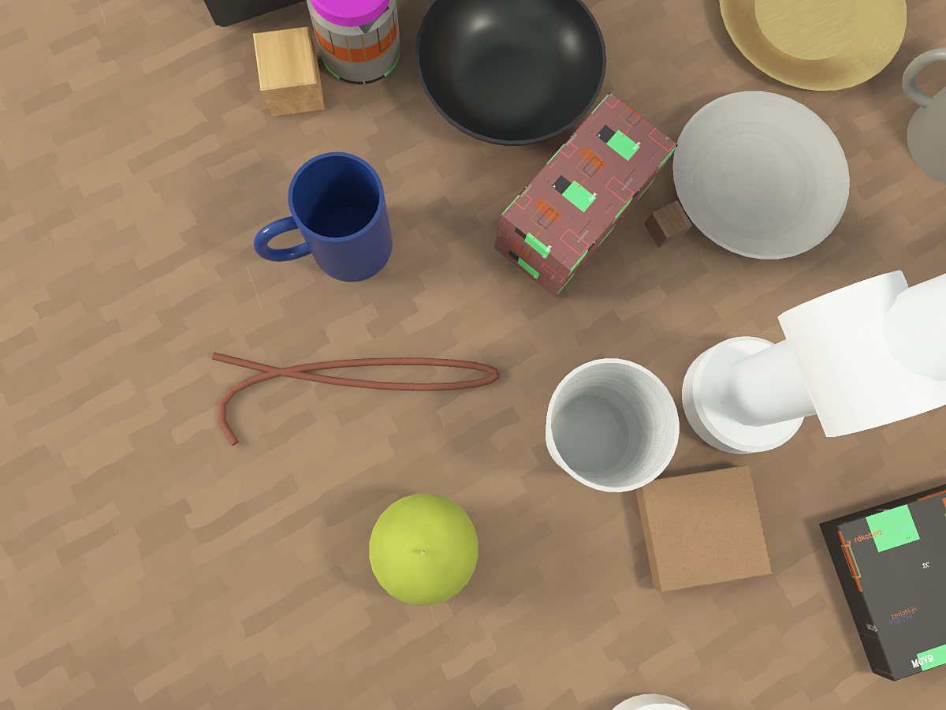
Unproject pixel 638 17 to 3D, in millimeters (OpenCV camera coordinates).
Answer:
(149, -302, 678)

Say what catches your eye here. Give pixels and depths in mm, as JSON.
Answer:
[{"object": "plate", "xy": [761, 175], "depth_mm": 650}]

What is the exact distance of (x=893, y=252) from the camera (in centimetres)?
64.7

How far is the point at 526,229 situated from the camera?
55.5 cm

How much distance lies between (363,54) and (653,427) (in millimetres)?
370

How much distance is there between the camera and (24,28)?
2.132 feet

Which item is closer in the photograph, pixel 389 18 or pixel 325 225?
pixel 389 18

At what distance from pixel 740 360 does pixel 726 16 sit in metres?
0.32

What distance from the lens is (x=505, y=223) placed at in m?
0.56

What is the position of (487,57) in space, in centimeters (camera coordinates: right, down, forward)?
(1.3, -25.9, 65.9)

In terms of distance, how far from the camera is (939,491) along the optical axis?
589 millimetres

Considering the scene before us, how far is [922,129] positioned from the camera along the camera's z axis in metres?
0.65

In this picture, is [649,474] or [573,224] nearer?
[649,474]

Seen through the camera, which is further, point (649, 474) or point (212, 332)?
point (212, 332)

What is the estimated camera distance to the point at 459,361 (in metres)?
0.61

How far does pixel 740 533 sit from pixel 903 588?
0.409 ft

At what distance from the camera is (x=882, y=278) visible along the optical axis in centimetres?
40.3

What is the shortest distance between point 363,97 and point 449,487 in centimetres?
33.9
